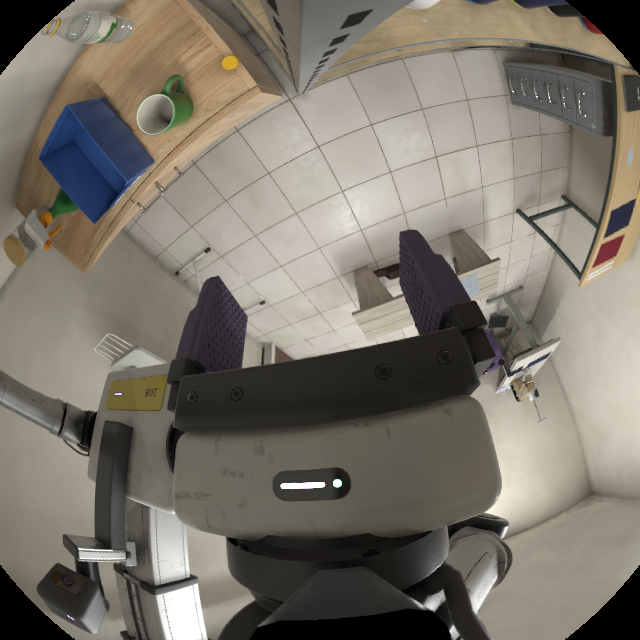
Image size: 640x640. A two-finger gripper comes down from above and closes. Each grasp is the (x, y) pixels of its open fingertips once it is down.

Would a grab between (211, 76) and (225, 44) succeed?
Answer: No

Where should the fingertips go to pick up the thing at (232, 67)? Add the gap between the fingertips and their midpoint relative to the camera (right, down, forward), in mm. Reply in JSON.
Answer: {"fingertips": [[222, 74], [239, 51]], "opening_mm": 55, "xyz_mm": [-161, -463, 237]}

